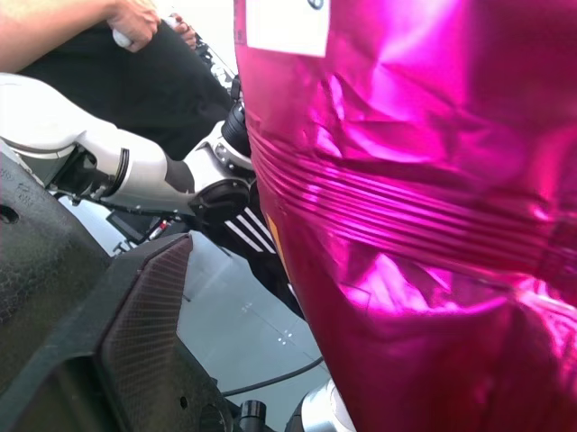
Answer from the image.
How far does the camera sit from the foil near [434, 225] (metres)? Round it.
~0.06 metres
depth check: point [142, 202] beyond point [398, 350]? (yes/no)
yes
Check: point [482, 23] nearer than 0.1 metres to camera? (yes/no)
yes
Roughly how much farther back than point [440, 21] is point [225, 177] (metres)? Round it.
~0.28 metres
